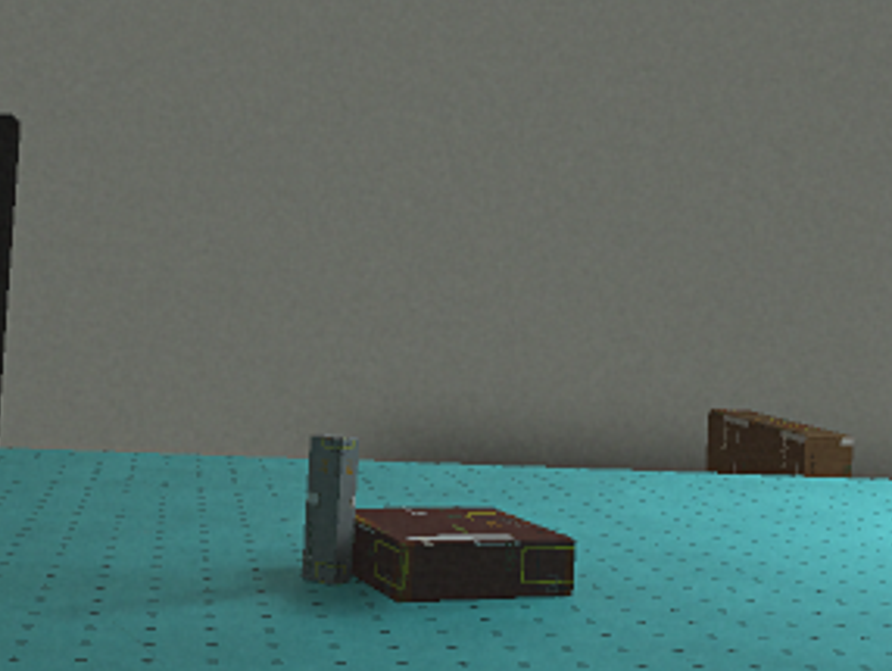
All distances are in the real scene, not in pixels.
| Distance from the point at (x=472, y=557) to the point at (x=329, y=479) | 0.064 meters |
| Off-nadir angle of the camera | 88 degrees |
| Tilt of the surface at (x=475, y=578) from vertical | 0 degrees |
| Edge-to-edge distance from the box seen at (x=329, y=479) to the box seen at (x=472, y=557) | 0.005 meters |
